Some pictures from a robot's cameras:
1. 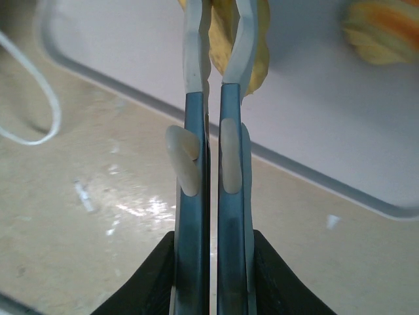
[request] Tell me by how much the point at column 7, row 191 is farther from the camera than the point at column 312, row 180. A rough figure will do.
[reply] Approximately 0.04 m
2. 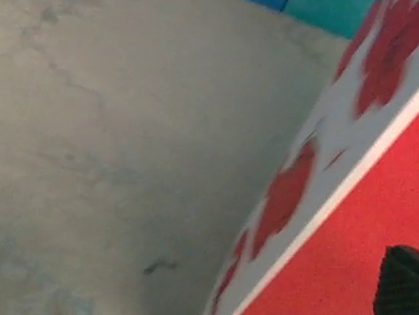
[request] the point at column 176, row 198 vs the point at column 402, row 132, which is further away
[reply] The point at column 176, row 198
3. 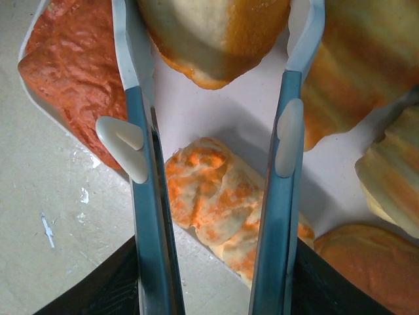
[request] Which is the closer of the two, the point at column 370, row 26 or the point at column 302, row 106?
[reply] The point at column 302, row 106
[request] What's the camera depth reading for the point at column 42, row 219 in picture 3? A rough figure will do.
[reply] Approximately 0.25 m
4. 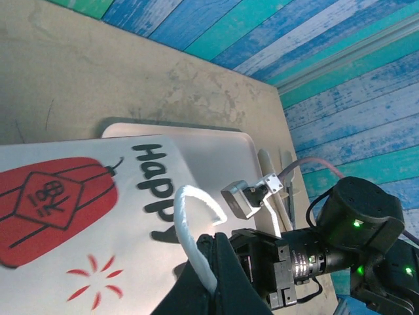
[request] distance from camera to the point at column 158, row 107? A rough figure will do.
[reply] Approximately 0.43 m
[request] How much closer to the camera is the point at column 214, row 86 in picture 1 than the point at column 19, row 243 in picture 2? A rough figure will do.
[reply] 0.06 m
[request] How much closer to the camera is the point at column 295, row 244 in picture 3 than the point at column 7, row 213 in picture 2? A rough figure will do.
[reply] 0.22 m
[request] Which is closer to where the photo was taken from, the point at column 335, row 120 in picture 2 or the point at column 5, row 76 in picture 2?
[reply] The point at column 335, row 120 in picture 2
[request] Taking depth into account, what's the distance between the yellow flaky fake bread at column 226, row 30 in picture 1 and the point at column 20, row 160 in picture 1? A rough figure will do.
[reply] Approximately 0.25 m
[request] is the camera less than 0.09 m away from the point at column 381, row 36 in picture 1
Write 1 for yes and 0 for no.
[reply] 0
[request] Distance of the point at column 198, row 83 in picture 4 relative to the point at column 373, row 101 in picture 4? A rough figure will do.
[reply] Approximately 0.54 m
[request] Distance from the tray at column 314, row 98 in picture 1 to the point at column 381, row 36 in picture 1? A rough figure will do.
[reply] Approximately 0.06 m
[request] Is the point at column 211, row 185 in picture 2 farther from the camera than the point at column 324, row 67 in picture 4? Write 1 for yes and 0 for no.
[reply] 0
